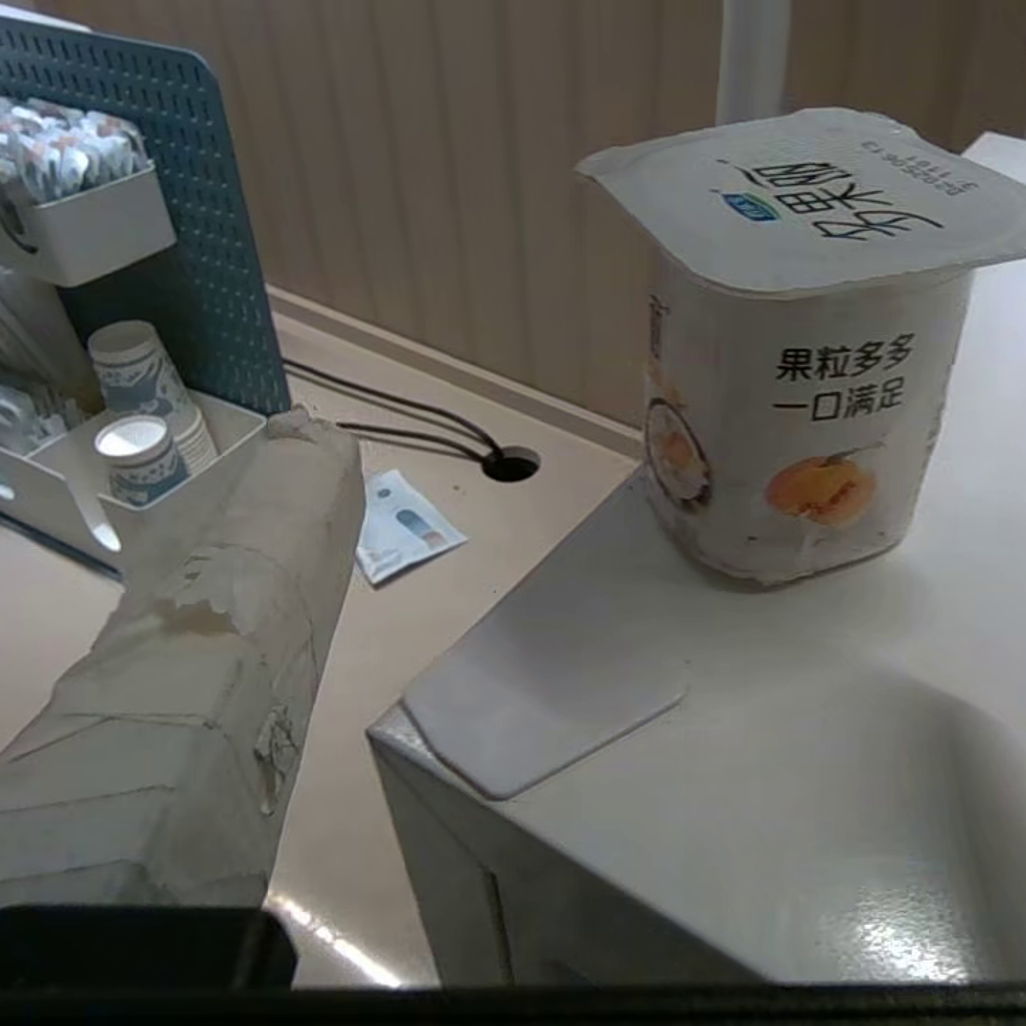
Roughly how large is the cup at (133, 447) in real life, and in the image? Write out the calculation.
Actual size ≈ 7.0 cm
Edge pixels: (120, 419), (157, 497)
Apparent size = √((157 − 120)² + (497 − 419)²) = 86 px
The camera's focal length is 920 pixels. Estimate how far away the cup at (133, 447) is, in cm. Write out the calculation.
Distance from the camera = focal length × actual size ÷ apparent size = 920 × 7.0 ÷ 86 = 74.9 cm
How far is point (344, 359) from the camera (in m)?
1.08
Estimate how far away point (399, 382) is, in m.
1.04
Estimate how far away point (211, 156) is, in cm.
67.5
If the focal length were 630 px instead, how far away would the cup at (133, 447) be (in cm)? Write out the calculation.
Distance from the camera = focal length × actual size ÷ apparent size = 630 × 7.0 ÷ 86 = 51.3 cm
